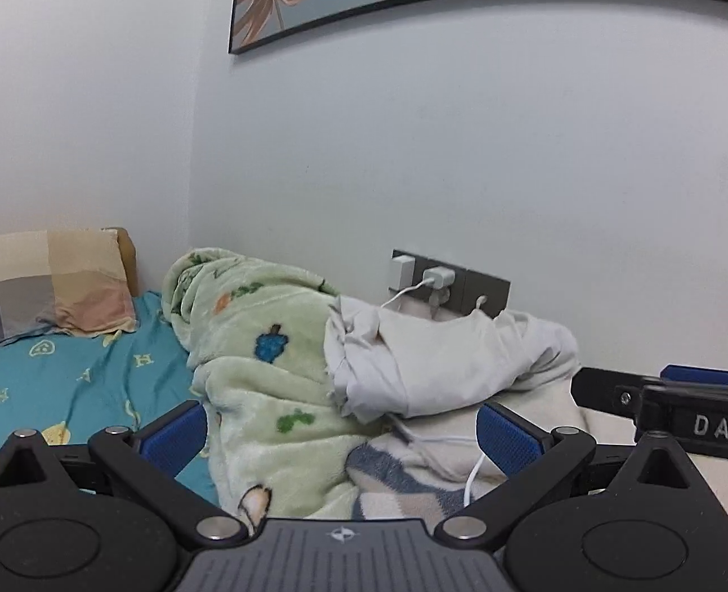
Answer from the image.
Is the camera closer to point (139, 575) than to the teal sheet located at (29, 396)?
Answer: Yep.
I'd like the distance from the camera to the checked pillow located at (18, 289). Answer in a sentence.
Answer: From the lens, the checked pillow located at (18, 289) is about 0.848 metres away.
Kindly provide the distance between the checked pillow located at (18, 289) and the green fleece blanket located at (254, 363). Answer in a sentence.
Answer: The straight-line distance between the checked pillow located at (18, 289) and the green fleece blanket located at (254, 363) is 0.791 metres.
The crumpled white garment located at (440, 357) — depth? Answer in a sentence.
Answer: The camera sees the crumpled white garment located at (440, 357) at a depth of 0.486 metres.
